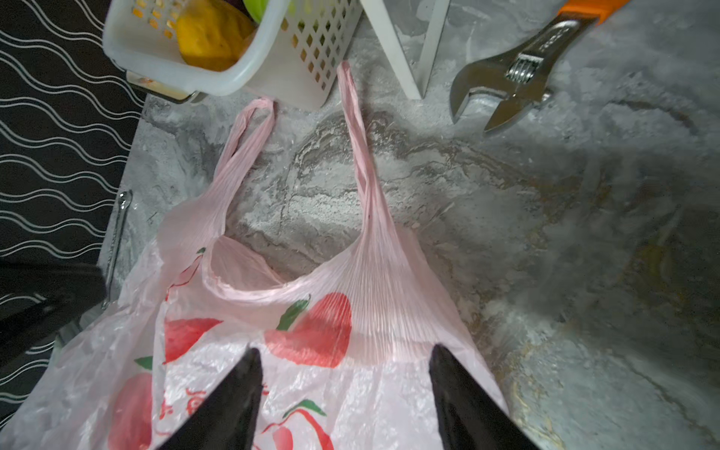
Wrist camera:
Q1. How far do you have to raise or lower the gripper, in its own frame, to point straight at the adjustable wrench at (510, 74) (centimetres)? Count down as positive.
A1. -9.3

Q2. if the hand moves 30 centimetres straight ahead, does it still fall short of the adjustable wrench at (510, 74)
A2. nope

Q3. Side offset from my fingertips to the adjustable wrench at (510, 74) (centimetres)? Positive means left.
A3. -11.0

